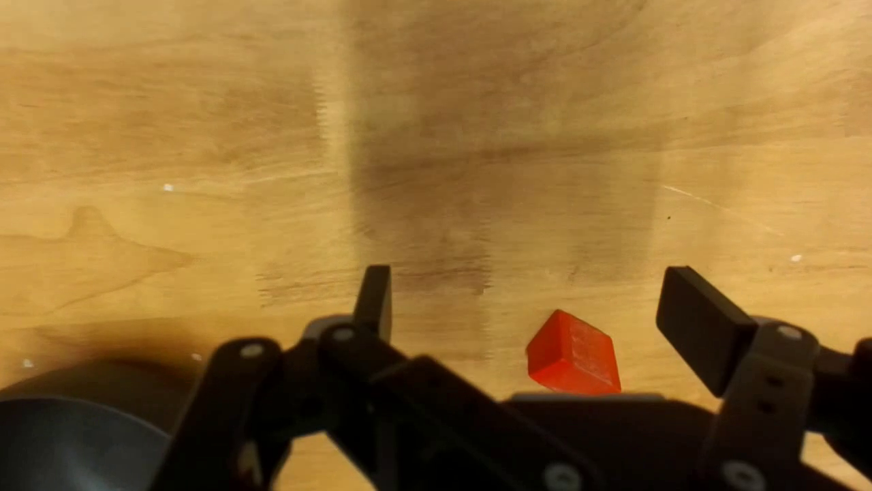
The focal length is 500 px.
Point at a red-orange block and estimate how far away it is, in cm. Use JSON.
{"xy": [570, 348], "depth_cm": 27.3}
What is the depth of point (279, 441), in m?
0.110
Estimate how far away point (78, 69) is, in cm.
25.3
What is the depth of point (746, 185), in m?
0.271
